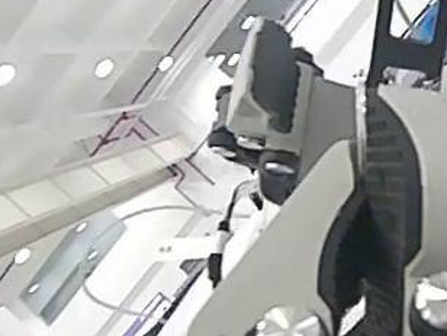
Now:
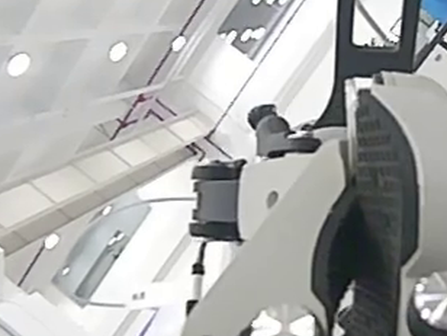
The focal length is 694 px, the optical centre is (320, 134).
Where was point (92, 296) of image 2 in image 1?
[59, 314]
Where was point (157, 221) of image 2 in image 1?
[131, 242]
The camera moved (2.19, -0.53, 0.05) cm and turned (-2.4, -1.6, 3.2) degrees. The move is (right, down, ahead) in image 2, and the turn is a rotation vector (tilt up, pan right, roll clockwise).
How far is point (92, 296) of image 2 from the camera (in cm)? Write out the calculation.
Same point in image 1: (59, 314)
Lens distortion: small
With the camera's turn undone = (59, 314) rotated by (2.4, 1.6, -3.2) degrees = (93, 295)
Disparity in x = 93 - 92 = 1 px, too small to triangulate
Depth ≈ 604.6 cm
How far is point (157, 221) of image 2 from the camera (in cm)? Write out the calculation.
Same point in image 1: (131, 242)
Lens distortion: small
With the camera's turn undone = (131, 242) rotated by (2.4, 1.6, -3.2) degrees = (158, 221)
Disparity in x = 158 - 157 = 1 px, too small to triangulate
Depth ≈ 622.4 cm
